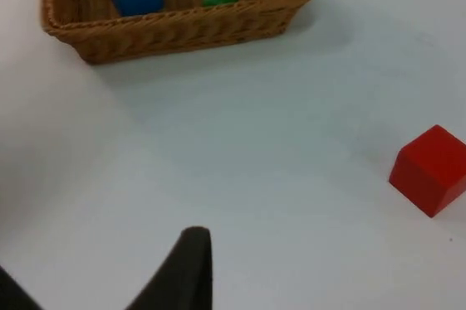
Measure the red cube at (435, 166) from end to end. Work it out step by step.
Real size ≈ 6.6 cm
Edges: (408, 199), (458, 140)
Apparent size = sqrt((458 - 408)^2 + (199 - 140)^2) = 77 px
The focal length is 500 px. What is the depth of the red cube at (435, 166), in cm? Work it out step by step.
Depth = focal length * real size / apparent size = 500 * 6.6 / 77 = 42.9 cm
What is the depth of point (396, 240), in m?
0.425
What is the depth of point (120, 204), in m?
0.452
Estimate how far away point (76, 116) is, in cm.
52.1
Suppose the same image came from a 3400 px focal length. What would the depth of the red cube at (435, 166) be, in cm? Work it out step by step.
Depth = focal length * real size / apparent size = 3400 * 6.6 / 77 = 291.4 cm
